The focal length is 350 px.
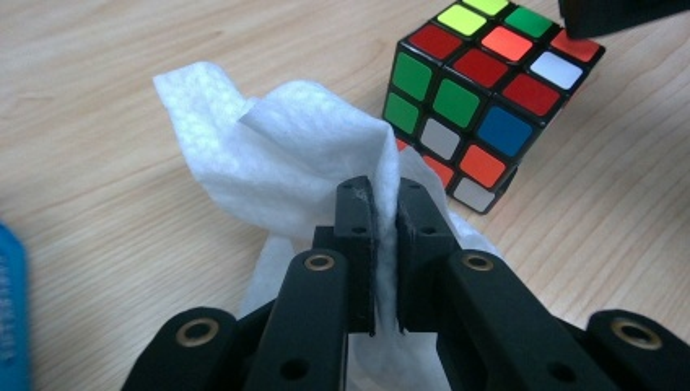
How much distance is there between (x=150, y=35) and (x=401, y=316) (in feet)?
0.686

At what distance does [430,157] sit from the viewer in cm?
14.4

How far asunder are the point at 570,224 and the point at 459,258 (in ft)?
0.382

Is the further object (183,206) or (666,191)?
(666,191)

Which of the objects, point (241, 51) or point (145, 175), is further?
point (241, 51)

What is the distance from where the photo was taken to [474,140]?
0.124m

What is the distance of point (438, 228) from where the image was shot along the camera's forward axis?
0.068m

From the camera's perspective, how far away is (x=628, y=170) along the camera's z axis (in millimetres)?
172

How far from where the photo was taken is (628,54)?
22.2 cm

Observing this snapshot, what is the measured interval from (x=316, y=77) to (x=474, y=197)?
0.342 ft

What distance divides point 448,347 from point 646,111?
0.688 feet

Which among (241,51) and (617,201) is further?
(241,51)

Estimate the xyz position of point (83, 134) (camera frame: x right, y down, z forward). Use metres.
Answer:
(-0.119, -0.028, 0.159)

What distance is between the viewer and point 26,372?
10.4 cm

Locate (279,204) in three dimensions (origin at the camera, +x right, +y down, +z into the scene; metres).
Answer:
(-0.018, 0.002, 0.095)

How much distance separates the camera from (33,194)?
0.142m

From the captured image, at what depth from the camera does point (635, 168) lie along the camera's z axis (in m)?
0.173

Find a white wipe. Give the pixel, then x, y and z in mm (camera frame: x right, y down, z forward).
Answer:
(283, 153), at (-15, -10, 86)
